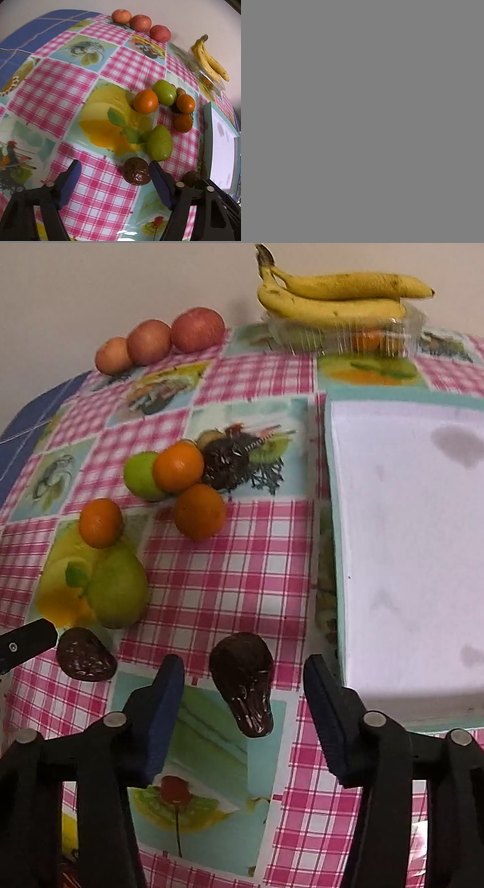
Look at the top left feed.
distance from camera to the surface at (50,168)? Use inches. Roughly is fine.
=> Approximately 5 in.
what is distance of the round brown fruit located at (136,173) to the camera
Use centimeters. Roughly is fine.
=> Close to 12 cm.
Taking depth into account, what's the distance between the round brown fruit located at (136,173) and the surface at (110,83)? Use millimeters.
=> My estimate is 146 mm.
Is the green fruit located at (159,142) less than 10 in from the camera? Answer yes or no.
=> yes
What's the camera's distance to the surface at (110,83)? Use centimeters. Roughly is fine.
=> Maybe 19 cm.
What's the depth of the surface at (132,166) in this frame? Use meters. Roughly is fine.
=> Estimated at 0.12 m.
